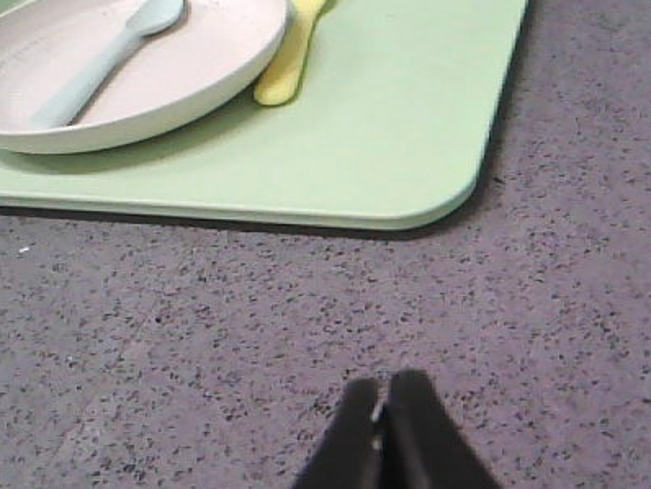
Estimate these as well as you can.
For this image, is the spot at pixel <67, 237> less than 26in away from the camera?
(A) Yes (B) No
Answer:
(A)
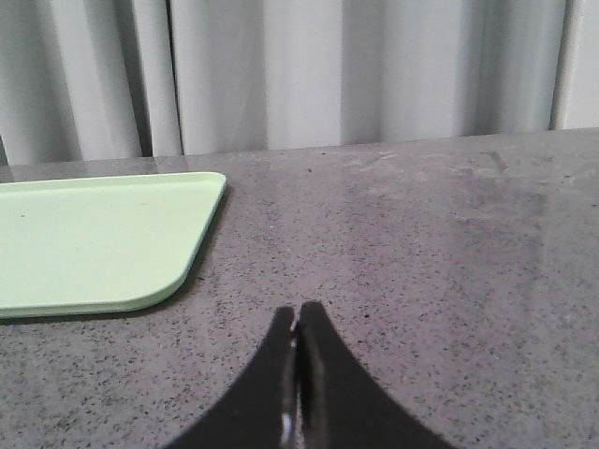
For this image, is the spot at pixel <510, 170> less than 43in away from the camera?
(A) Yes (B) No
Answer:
(A)
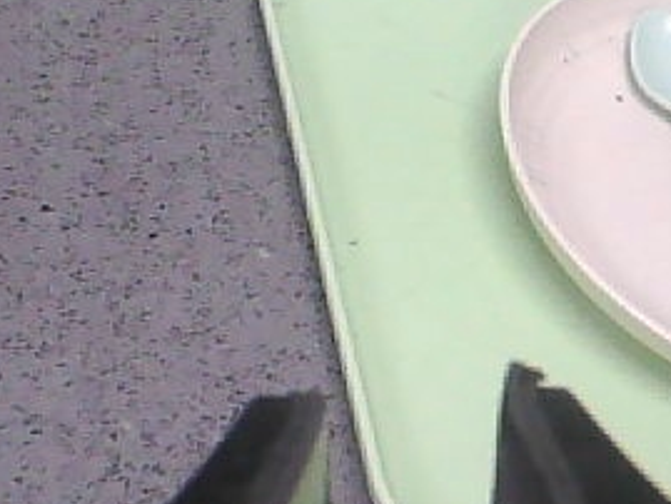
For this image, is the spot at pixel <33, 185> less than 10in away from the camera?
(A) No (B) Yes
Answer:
(A)
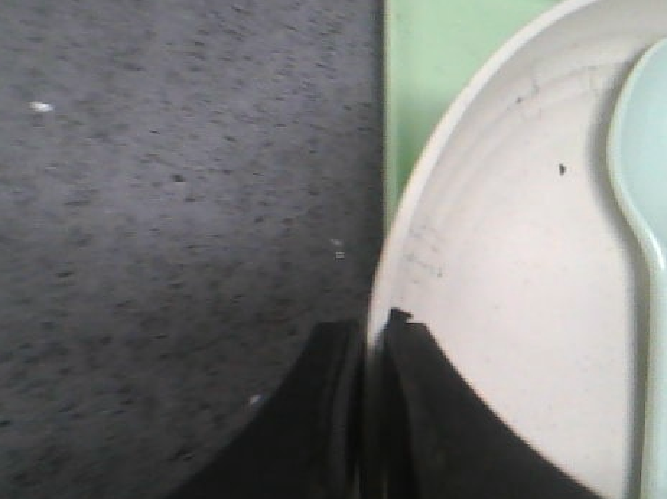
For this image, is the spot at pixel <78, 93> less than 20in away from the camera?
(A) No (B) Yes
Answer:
(B)
